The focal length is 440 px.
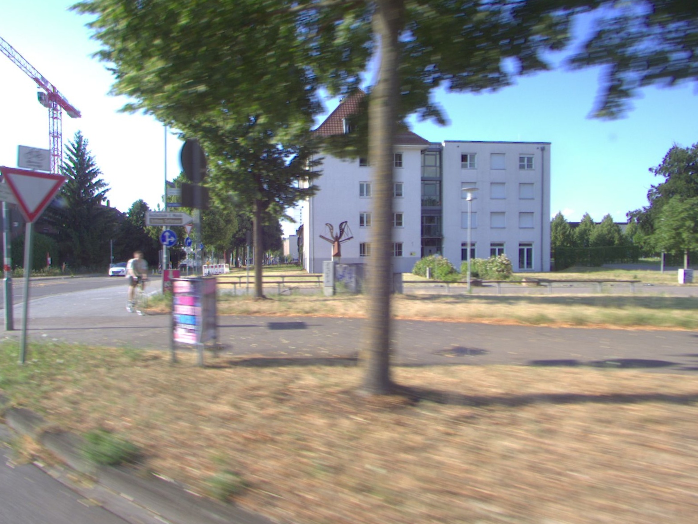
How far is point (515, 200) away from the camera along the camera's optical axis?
42981 mm

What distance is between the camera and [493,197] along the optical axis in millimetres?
42832

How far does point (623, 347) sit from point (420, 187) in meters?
35.7

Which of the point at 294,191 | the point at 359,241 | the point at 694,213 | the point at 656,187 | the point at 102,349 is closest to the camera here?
the point at 102,349

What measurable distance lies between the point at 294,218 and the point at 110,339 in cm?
780

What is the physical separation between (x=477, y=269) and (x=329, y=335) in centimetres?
2874

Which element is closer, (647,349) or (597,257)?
(647,349)

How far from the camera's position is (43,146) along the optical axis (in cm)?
621

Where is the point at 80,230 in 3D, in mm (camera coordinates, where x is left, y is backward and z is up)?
(36443, -58471, 4166)

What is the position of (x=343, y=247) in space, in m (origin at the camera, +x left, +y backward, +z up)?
(0.53, -41.00, 1.33)

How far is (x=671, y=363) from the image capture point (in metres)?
6.07

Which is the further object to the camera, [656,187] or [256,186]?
[656,187]

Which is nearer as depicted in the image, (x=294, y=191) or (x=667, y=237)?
(x=294, y=191)

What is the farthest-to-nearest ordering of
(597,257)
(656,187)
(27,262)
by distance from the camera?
1. (656,187)
2. (27,262)
3. (597,257)

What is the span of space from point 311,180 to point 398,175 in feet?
37.0

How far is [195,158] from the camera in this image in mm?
6139

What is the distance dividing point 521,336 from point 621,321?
2615 mm

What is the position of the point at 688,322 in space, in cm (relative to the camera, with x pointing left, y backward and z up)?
(-664, -884, -113)

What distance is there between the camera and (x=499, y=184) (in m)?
42.9

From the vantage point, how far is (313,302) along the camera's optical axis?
14.4 metres

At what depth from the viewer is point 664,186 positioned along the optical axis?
2456 inches

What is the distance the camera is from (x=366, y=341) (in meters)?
7.92

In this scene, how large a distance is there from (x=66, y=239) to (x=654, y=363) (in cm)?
6714
